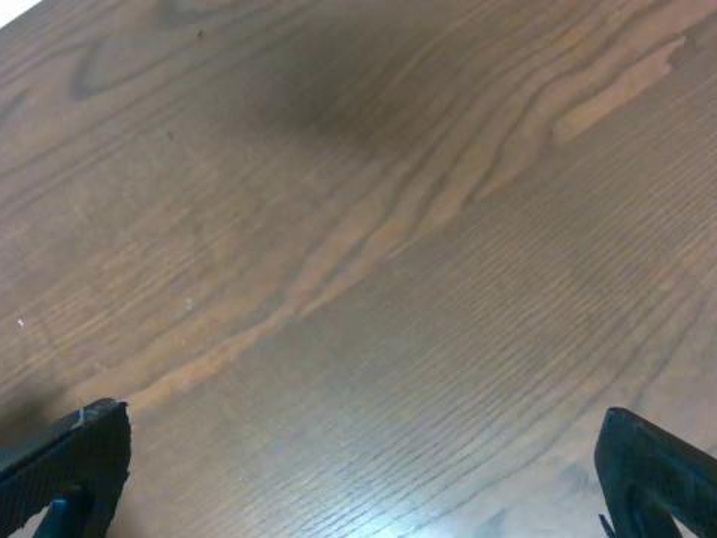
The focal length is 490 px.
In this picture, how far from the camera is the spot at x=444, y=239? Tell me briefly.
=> It's 34.7 centimetres away.
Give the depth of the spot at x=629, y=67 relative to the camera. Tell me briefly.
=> Roughly 35.0 centimetres from the viewpoint.
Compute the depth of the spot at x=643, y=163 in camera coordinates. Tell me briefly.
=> Somewhere near 34.0 centimetres.
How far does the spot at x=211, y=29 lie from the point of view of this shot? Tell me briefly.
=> It's roughly 38.9 centimetres from the lens.
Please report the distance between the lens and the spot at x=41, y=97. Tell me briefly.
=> It's about 39.7 centimetres away.
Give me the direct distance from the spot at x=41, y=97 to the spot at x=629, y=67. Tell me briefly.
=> Straight line: 46.3 centimetres.
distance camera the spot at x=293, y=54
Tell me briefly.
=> Roughly 37.9 centimetres.
